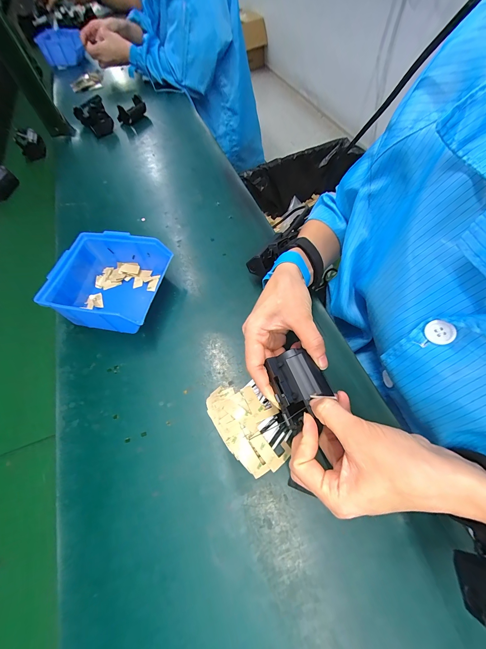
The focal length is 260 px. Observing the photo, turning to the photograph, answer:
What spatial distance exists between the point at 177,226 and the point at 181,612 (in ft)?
1.590

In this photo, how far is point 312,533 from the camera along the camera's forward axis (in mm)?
237

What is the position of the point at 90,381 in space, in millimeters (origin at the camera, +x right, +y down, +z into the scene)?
(-193, 71, 325)

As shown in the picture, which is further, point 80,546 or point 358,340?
point 358,340

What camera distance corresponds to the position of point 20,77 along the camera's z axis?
0.503 meters

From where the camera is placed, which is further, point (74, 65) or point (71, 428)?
point (74, 65)

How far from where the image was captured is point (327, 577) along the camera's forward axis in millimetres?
221

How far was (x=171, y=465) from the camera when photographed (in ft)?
0.894

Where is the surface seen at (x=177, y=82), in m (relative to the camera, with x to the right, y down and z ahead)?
(-0.186, -0.687, 0.730)

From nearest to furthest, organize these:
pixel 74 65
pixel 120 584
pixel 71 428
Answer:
pixel 120 584 < pixel 71 428 < pixel 74 65

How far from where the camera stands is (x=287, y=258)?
0.980 ft

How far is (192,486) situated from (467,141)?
365mm

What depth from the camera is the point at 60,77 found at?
2.937 ft

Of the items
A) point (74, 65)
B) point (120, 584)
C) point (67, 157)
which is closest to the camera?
point (120, 584)

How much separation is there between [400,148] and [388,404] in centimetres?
25.5

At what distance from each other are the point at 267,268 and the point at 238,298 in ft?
0.202

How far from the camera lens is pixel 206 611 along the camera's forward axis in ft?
0.711

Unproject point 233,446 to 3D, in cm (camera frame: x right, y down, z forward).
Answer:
(-1.0, 12.3, 26.0)

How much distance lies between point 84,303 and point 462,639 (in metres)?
0.521

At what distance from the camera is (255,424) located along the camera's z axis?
266 mm

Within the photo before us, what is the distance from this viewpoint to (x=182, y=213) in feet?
1.537

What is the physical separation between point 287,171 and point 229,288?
0.601 m

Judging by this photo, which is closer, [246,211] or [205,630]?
[205,630]
